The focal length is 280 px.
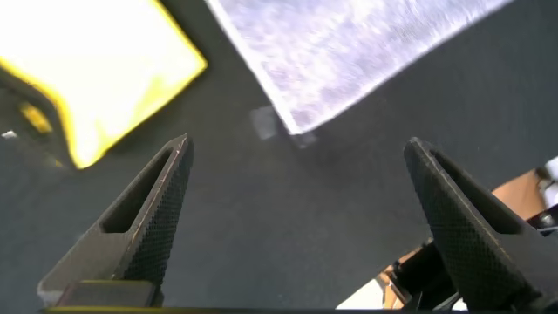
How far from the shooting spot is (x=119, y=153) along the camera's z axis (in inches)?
10.13

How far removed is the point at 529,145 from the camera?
0.290 metres

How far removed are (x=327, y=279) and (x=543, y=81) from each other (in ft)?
0.970

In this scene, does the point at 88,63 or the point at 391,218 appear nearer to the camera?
the point at 88,63

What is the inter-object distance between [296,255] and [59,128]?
23.4cm

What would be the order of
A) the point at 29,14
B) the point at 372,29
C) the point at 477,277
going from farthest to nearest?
1. the point at 372,29
2. the point at 29,14
3. the point at 477,277

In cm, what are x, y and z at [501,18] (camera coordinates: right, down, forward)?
(21.2, -12.8, 26.0)

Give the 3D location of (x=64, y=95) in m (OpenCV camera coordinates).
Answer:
(-0.146, -0.042, 0.195)

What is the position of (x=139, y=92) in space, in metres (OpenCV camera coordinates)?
(-0.097, -0.046, 0.202)

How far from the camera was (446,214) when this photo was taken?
0.090 meters

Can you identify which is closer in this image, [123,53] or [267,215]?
[123,53]

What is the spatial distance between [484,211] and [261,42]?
20.6 centimetres

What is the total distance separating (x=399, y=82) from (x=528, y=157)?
0.168 meters

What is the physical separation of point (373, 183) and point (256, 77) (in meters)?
0.155

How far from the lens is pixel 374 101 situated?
266 mm

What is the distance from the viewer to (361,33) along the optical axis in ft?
0.811

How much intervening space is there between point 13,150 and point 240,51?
0.727 feet

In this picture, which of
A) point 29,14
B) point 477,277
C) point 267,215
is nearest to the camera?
point 477,277

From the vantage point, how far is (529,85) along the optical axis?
27.6cm

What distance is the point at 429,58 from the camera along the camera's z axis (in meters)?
0.261

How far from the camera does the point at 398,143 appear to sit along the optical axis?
27.7 centimetres

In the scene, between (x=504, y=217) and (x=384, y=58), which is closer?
(x=504, y=217)

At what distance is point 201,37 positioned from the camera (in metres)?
0.242
